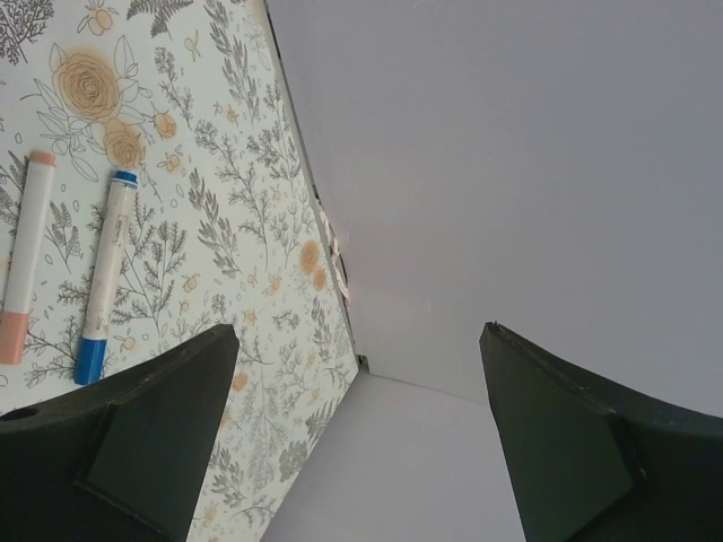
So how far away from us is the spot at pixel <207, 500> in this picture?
About 17.0 in.
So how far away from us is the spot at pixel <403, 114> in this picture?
About 17.2 in.
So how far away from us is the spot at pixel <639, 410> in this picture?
About 3.0 in.
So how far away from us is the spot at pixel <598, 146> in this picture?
About 14.8 in.
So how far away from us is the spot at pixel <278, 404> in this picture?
About 20.3 in.
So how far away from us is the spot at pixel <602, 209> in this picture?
About 16.1 in.
